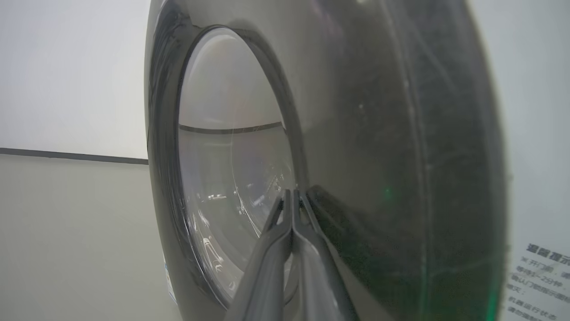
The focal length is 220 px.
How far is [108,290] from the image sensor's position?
21.90 inches

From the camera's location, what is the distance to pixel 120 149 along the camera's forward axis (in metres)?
1.368

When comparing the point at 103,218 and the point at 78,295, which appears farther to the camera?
the point at 103,218

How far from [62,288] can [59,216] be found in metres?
0.413

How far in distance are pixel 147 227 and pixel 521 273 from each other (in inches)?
38.60

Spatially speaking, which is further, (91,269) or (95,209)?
(95,209)

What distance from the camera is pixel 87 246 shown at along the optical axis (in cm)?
68.7

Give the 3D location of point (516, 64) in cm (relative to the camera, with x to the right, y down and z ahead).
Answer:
(10.3, -4.4, 9.2)

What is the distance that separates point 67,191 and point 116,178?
0.219 metres

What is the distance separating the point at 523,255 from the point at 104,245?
0.961 m

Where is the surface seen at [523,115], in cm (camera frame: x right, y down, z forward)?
(10.6, -2.1, 9.3)

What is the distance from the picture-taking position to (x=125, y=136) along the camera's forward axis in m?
1.337

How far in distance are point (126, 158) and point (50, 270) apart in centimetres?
93.6

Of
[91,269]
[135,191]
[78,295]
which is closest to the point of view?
[78,295]

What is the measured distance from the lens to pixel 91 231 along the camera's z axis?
75.0cm

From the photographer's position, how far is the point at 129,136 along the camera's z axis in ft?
4.420

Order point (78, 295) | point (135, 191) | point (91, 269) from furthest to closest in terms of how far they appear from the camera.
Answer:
point (135, 191) > point (91, 269) > point (78, 295)

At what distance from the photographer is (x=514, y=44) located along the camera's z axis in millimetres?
91

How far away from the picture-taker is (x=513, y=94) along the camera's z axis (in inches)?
3.72

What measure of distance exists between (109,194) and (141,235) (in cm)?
39.4

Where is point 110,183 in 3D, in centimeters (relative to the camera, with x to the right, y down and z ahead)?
(-89.7, 10.9, 109.3)

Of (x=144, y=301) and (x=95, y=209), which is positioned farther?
(x=95, y=209)

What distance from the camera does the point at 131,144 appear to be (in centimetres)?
135.6
